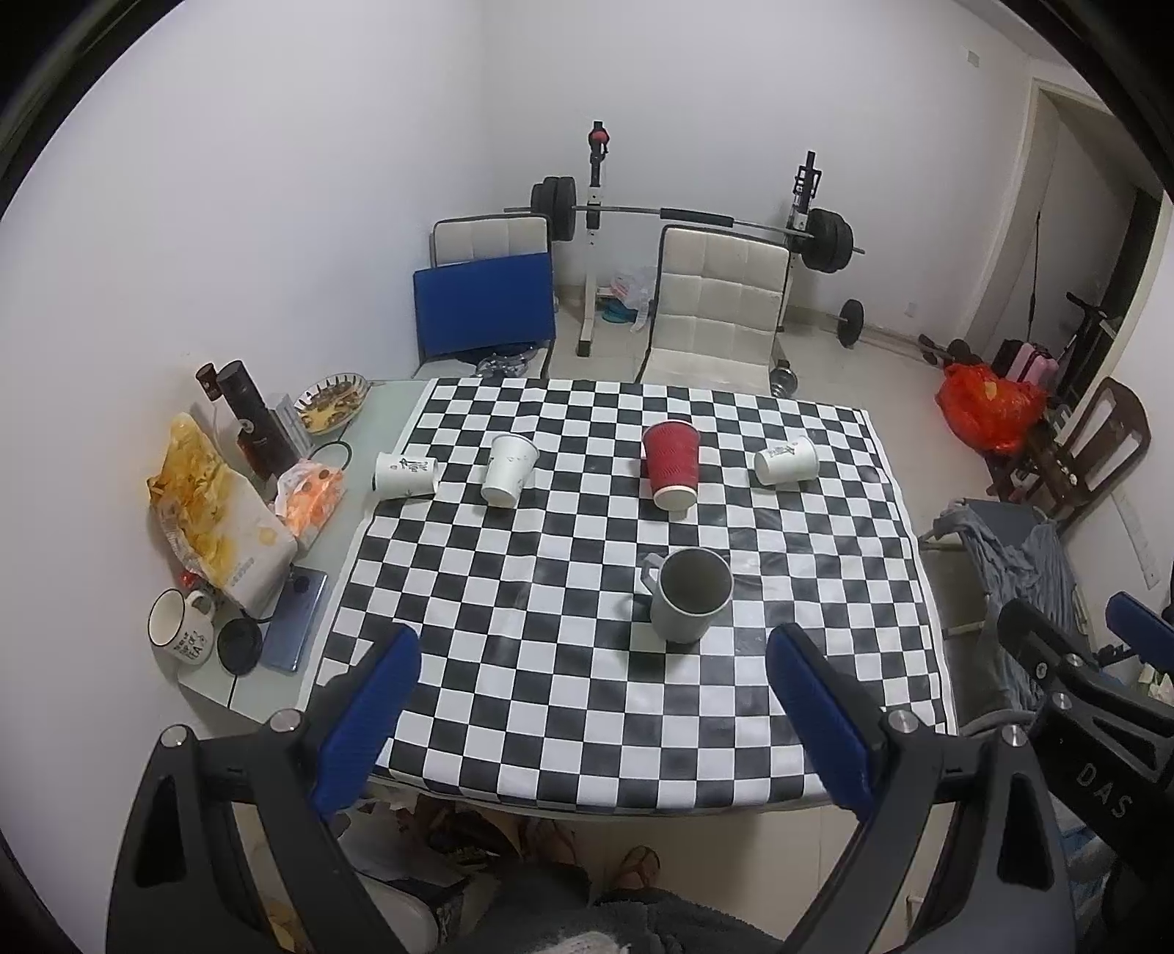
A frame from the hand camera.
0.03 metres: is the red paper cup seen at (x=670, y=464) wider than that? Yes.
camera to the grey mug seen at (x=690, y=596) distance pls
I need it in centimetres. 48.6 centimetres.
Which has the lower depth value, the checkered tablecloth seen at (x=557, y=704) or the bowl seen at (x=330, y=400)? The checkered tablecloth.
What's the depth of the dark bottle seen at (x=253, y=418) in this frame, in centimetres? 50.3 centimetres.
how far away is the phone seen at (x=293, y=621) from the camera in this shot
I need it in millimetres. 489 millimetres.
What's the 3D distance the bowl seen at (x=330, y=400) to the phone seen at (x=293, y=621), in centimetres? 44.5 centimetres.
